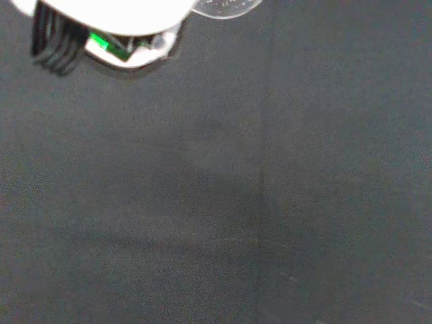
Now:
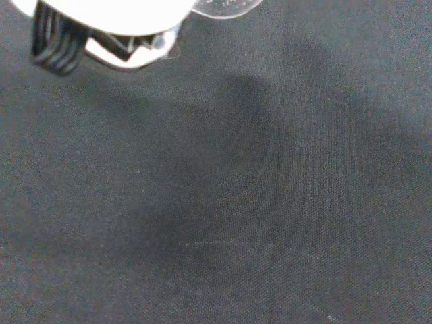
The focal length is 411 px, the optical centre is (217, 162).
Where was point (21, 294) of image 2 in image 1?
[128, 271]
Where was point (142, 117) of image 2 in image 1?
[183, 168]
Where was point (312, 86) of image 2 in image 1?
[283, 142]
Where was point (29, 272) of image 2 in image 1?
[131, 259]
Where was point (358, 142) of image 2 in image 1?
[311, 177]
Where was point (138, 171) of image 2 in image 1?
[183, 200]
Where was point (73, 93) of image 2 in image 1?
[143, 155]
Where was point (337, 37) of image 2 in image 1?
[298, 109]
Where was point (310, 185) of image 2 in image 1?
[282, 204]
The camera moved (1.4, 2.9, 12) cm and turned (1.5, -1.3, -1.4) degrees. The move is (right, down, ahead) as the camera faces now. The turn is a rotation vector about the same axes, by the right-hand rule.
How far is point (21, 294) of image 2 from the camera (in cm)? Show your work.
In image 1: (128, 271)
Lens distortion: small
With the camera's turn undone = (128, 271) rotated by (-1.5, 1.3, 1.4) degrees = (134, 280)
Shift in x = 134 - 21 = 113 px
Pixels from centre = 134 - 217 = -83 px
Depth = (focal length × move right - pixels from centre × move ahead) / shift = (411 × 1.4 - (-83) × 12) / 113 = (575.4 - (-996)) / 113 = 1571.4 / 113 = 13.9 cm
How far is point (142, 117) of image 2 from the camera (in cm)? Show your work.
In image 1: (183, 168)
Lens distortion: small
With the camera's turn undone = (183, 168) rotated by (-1.5, 1.3, 1.4) degrees = (192, 178)
Shift in y = 178 - 117 = 61 px
Pixels from centre = 178 - 162 = 16 px
Depth = (focal length × move down - pixels from centre × move ahead) / shift = (411 × 2.9 - 16 × 12) / 61 = (1191.9 - 192) / 61 = 999.9 / 61 = 16.4 cm
